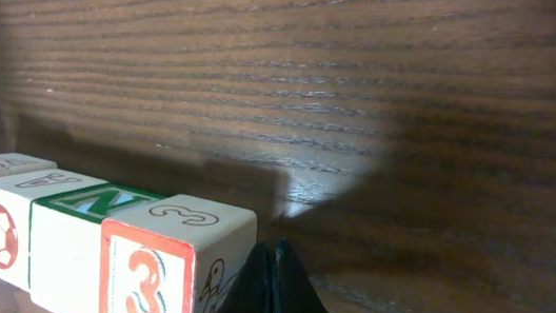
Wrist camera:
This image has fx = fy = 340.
Operator: Determine whether point (32,306) or point (376,234) is closer to the camera.
Robot: point (376,234)
Operator: Determine whether point (255,206) or point (482,258) is closer to the camera.
Robot: point (482,258)
Operator: What's the camera's distance to point (58,232)?
Robot: 8.8 cm
Operator: I'm wondering how far point (482,258) is from point (58,232).
Robot: 10.5 cm
Operator: Report the point-to-point distance between point (255,206) and point (100,206).
Robot: 4.4 cm
Operator: Find the distance between point (100,206) and the camera.
Robot: 9.5 cm
Operator: Compute the depth of point (469,277) in camera coordinates.
Robot: 8.1 cm
Operator: Measure point (376,234) to point (32,306), straight line.
Robot: 15.6 cm
